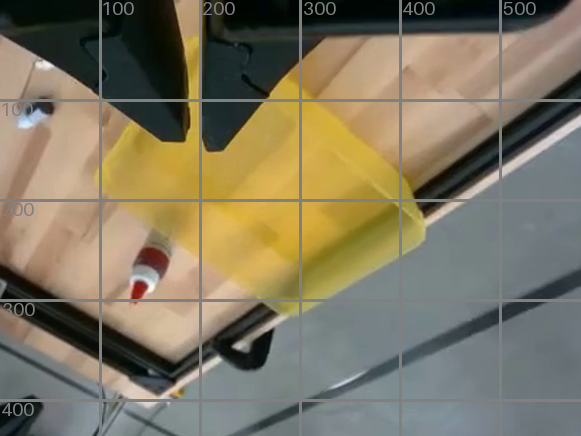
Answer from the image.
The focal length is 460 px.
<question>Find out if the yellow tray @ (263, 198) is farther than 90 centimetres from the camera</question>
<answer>no</answer>
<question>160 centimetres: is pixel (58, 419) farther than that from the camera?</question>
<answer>yes</answer>
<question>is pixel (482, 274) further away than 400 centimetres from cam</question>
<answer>no</answer>
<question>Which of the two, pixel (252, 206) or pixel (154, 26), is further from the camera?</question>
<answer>pixel (252, 206)</answer>
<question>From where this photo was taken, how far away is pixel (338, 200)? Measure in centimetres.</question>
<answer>47.5 centimetres</answer>
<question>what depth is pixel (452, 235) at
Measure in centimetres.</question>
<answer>158.6 centimetres</answer>
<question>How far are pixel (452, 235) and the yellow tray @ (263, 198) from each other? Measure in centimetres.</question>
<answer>123.6 centimetres</answer>
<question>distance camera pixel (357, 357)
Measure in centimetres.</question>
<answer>211.0 centimetres</answer>
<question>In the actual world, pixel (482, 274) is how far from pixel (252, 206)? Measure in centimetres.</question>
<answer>140.5 centimetres</answer>
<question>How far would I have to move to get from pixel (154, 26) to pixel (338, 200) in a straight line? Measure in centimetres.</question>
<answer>40.8 centimetres</answer>
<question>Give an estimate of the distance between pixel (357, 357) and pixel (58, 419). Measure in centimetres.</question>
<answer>223.2 centimetres</answer>
